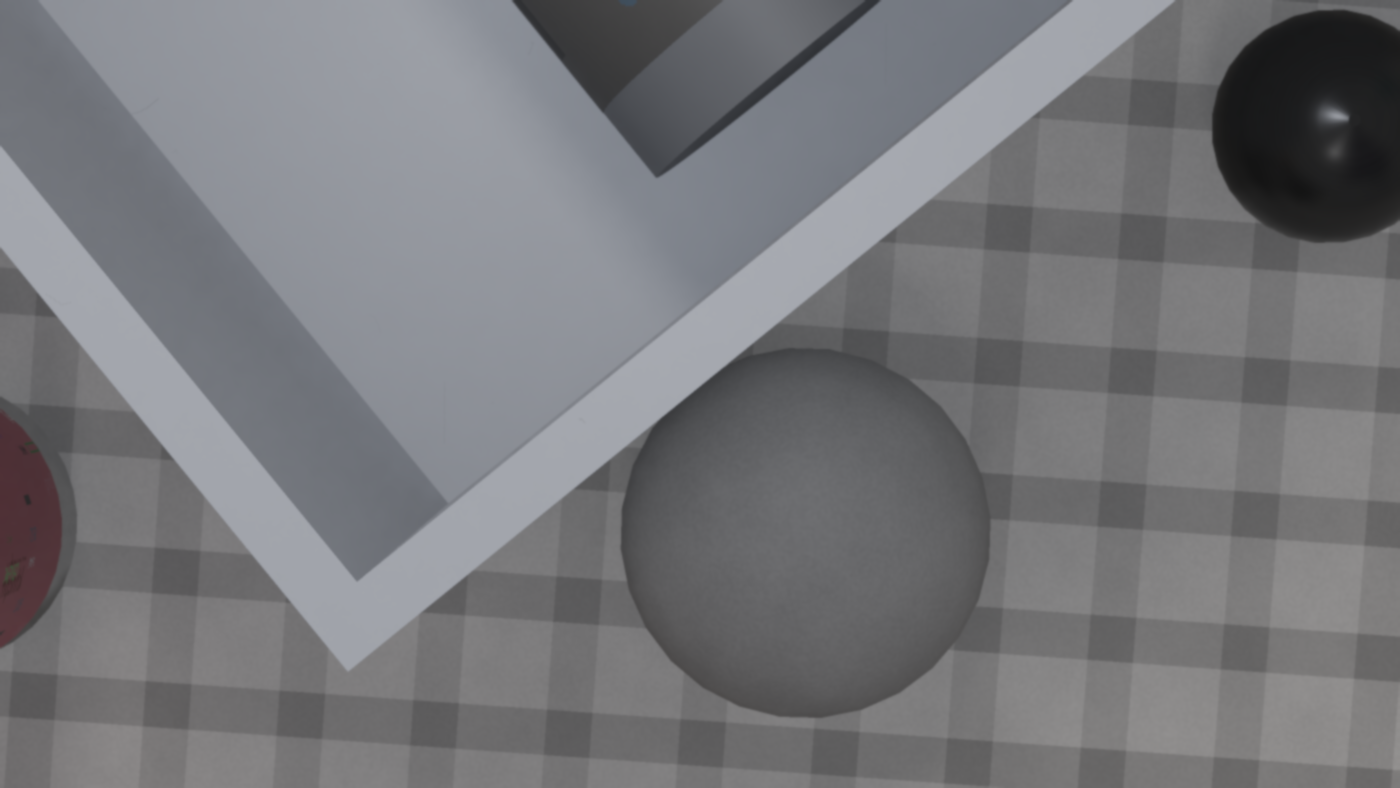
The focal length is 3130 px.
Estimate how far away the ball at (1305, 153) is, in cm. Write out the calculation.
True span ≈ 4.1 cm
Opposite edges: (1305, 13), (1305, 240)
Span in the image = 240 - 13 = 227 px
Distance = focal length * true span / span in the image = 3130 * 4.1 / 227 = 56.5 cm
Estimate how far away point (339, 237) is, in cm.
59.4
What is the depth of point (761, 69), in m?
0.531
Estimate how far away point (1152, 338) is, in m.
0.598
